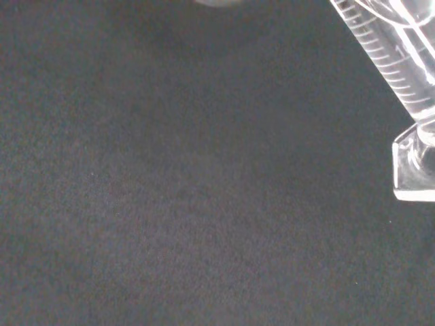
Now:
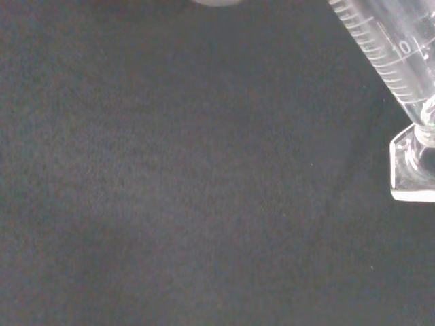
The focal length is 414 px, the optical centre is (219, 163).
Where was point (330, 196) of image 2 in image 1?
[415, 264]
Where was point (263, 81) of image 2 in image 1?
[329, 121]
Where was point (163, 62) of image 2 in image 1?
[218, 98]
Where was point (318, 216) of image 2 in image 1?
[400, 288]
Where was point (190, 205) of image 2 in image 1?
[241, 261]
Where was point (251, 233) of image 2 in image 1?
[314, 302]
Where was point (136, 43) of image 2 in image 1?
[191, 79]
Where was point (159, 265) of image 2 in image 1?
out of view
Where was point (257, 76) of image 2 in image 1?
[322, 115]
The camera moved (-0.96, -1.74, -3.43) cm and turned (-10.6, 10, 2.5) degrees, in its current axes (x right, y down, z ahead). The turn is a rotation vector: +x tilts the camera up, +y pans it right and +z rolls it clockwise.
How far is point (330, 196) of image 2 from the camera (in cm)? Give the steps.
Same point in image 1: (415, 264)
Lens distortion: small
Without the rotation = (415, 264) rotated by (10.6, -10, -2.5) degrees = (331, 175)
Parallax in y = 175 − 196 = -21 px
Pixels from centre = 175 − 163 = 12 px
Depth = (focal length × move down − pixels from centre × move ahead) ÷ parallax = (414 × (-1.74) − 12 × (-3.43)) ÷ (-21) = (-720.36 − (-41.16)) ÷ (-21) = -679.2 ÷ (-21) = 32.3 cm
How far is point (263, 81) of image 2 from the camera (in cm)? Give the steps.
Same point in image 1: (329, 121)
Lens distortion: small
Without the rotation = (329, 121) rotated by (10.6, -10, -2.5) degrees = (253, 40)
Parallax in y = 40 − 81 = -41 px
Pixels from centre = 40 − 163 = -123 px
Depth = (focal length × move down − pixels from centre × move ahead) ÷ parallax = (414 × (-1.74) − (-123) × (-3.43)) ÷ (-41) = (-720.36 − 421.89) ÷ (-41) = -1142.25 ÷ (-41) = 27.9 cm
